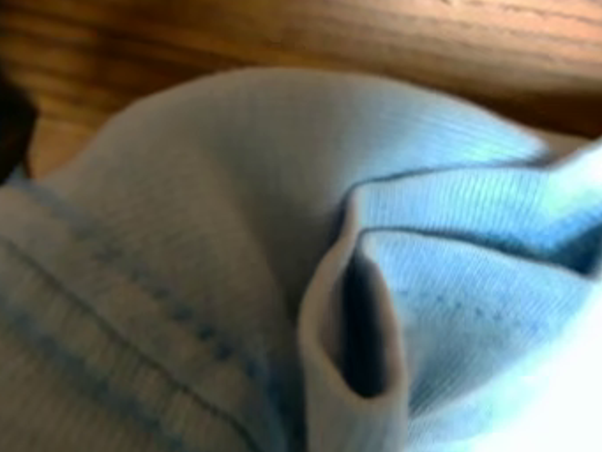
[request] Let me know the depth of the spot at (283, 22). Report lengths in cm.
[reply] 15.9 centimeters.
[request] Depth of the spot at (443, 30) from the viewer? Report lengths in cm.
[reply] 15.7 centimeters.
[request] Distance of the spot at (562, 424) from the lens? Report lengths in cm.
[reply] 17.9 centimeters.
